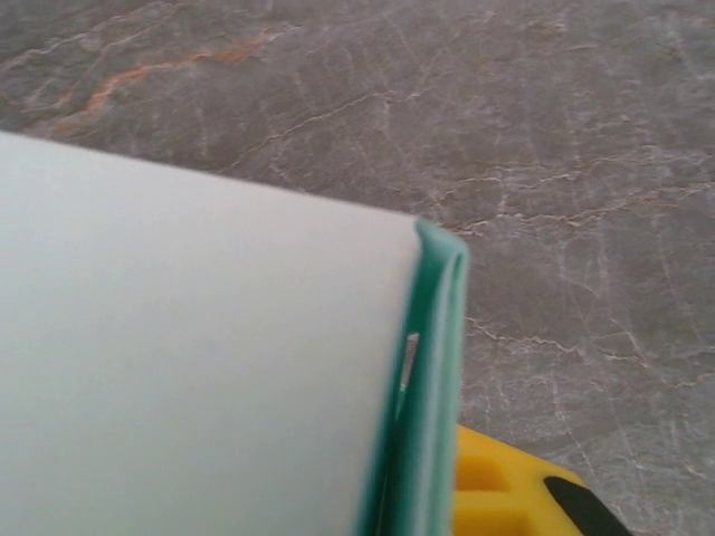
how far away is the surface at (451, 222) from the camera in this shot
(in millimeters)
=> 178 millimeters
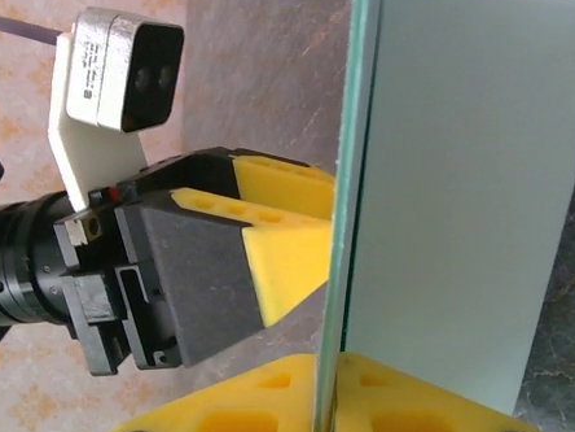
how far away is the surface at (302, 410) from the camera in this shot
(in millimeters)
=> 71 millimeters
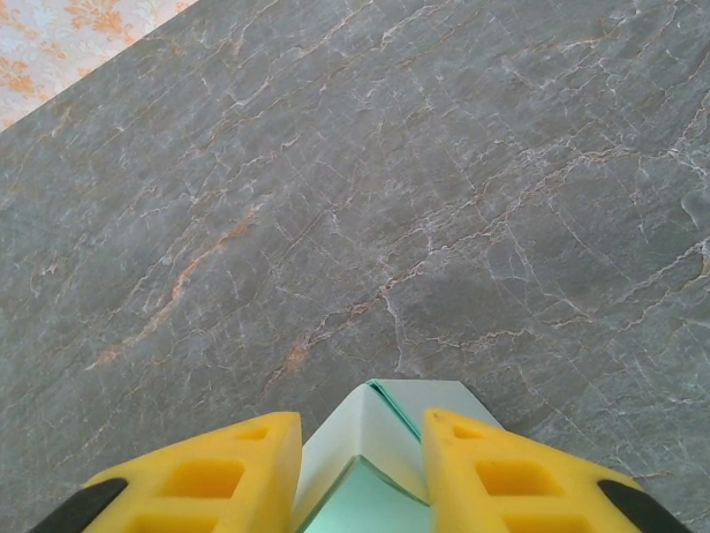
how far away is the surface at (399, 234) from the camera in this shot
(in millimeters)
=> 244 millimeters
